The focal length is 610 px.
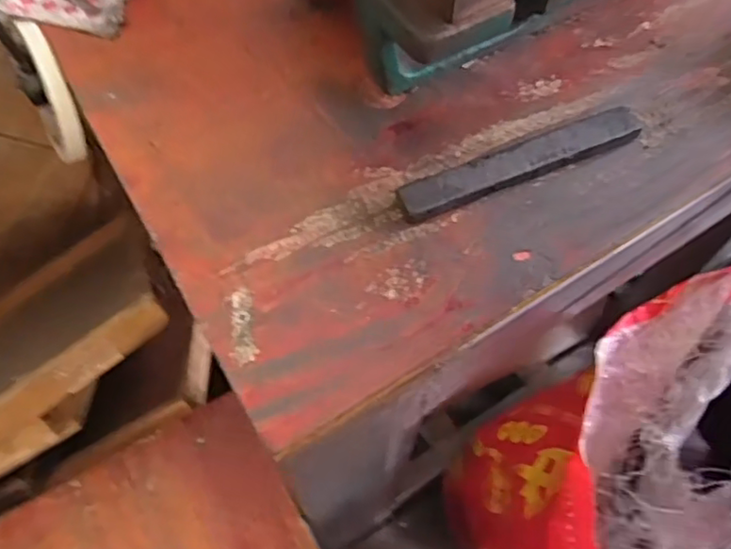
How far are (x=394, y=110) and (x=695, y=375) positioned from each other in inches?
14.53

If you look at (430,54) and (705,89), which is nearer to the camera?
(430,54)

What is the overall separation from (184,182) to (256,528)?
28.3 cm

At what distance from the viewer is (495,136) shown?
37.5cm

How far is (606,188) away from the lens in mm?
358

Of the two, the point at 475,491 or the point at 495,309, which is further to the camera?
the point at 475,491

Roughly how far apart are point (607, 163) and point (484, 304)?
0.12 meters

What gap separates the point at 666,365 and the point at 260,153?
0.43 metres

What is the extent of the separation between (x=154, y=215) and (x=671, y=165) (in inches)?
11.94

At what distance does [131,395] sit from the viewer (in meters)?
0.55

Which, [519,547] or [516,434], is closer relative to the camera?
[519,547]

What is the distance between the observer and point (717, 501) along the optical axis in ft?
1.64

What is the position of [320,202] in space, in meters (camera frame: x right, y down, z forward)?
(-0.026, -0.042, 0.353)

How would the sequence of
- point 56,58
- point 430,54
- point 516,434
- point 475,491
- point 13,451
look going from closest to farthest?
point 430,54, point 56,58, point 13,451, point 516,434, point 475,491

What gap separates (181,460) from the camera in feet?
1.67

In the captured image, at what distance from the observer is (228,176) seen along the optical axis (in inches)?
14.31

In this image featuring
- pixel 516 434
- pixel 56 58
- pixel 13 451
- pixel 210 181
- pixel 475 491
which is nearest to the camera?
pixel 210 181

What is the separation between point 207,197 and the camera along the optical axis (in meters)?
0.35

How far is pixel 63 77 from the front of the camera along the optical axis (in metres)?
0.41

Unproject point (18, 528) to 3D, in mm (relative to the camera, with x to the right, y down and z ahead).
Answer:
(-270, 197, 480)

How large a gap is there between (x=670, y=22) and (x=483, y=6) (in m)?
0.20

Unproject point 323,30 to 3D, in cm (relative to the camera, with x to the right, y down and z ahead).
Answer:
(-2.8, -16.5, 41.1)

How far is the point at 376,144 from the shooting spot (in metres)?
0.37
